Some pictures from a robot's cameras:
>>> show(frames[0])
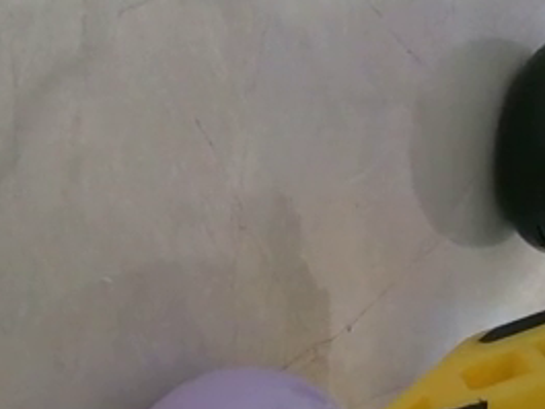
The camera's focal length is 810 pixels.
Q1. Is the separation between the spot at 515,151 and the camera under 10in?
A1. yes

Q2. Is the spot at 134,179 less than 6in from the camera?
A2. yes

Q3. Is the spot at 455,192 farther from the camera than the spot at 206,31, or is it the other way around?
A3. the spot at 455,192

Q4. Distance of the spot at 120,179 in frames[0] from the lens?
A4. 3.8in

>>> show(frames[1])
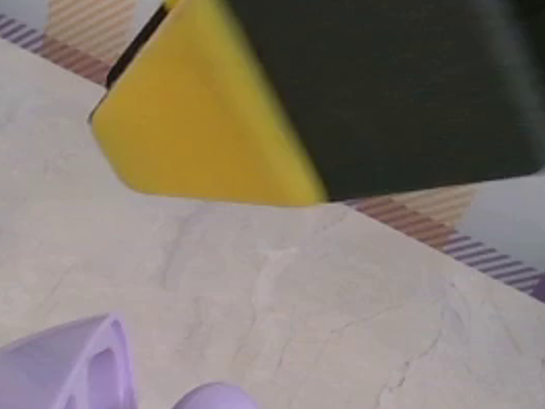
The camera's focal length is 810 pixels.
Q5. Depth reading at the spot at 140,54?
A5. 4.7in

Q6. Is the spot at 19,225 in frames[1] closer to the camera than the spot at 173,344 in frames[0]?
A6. no

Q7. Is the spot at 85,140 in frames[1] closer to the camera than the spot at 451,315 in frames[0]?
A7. no

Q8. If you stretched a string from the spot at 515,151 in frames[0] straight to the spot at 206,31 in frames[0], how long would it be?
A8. 3.6in

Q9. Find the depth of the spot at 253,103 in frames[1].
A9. 4.5in

